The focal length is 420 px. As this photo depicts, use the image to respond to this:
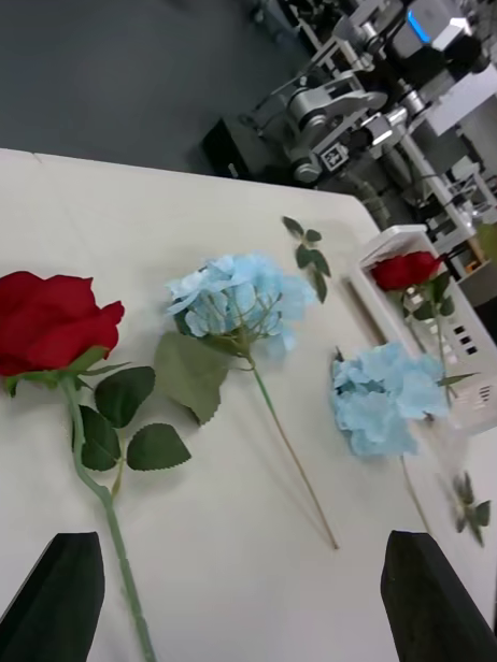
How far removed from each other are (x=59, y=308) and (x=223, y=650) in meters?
0.257

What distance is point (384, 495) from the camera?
20.68 inches

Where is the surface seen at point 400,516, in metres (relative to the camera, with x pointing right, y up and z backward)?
(0.192, -0.235, -0.529)

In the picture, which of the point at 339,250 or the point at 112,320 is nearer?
the point at 112,320

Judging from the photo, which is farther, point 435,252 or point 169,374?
point 435,252

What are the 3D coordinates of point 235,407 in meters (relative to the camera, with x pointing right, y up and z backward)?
(-0.013, -0.075, -0.412)

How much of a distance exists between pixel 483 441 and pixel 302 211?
628mm

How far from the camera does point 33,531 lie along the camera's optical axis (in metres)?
0.242

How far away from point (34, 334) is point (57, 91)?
190.2 centimetres

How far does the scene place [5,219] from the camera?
0.330m

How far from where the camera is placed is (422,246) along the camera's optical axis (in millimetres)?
897

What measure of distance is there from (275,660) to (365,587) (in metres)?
0.146

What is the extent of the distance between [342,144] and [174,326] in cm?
184.6

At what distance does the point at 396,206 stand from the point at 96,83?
317.3cm

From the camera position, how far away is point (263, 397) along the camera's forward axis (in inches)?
17.69

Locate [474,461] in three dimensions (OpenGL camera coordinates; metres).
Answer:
(0.438, -0.254, -0.810)

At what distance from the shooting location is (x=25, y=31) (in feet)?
5.784

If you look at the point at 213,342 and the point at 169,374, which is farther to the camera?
the point at 213,342

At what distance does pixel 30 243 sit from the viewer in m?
0.335

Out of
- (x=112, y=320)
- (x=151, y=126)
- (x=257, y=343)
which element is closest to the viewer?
(x=112, y=320)

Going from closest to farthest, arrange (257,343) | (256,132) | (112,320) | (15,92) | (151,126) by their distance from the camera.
(112,320), (257,343), (15,92), (151,126), (256,132)

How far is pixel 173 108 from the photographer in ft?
7.769

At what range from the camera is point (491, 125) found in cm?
496.1
